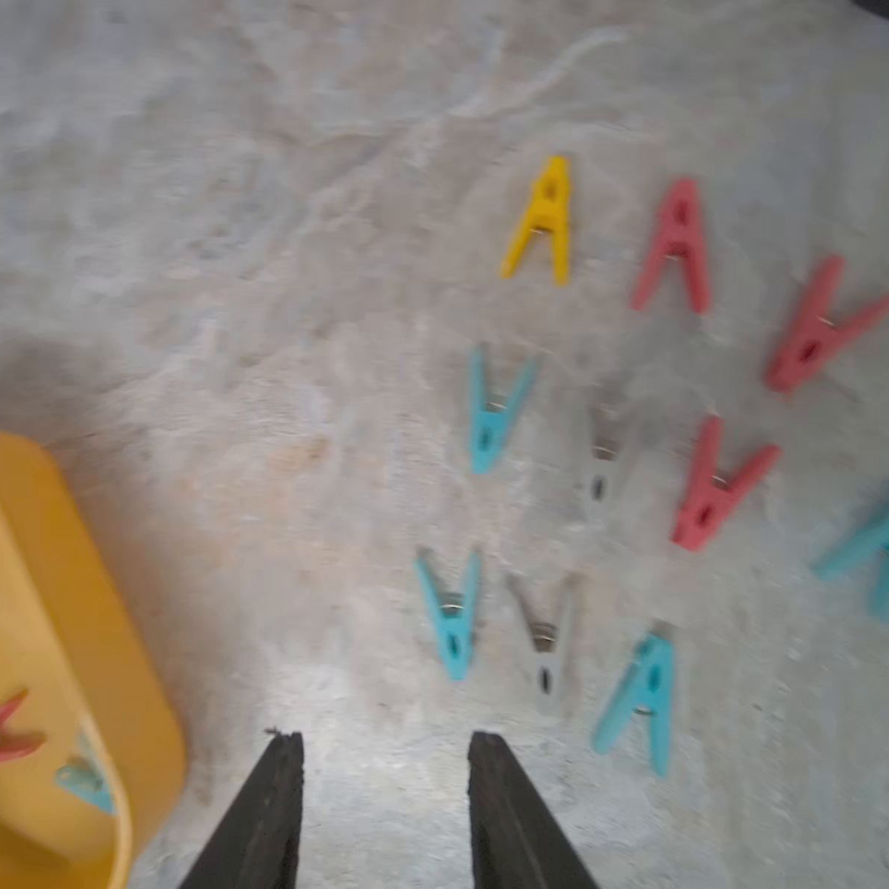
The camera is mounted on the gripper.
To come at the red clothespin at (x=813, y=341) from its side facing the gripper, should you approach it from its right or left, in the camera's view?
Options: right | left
left
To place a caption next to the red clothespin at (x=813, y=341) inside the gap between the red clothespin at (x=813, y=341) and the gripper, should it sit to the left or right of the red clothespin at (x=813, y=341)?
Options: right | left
left
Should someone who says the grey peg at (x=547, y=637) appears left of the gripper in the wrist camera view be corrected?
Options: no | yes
yes
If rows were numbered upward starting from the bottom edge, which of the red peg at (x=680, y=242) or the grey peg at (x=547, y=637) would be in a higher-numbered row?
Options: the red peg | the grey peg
the red peg
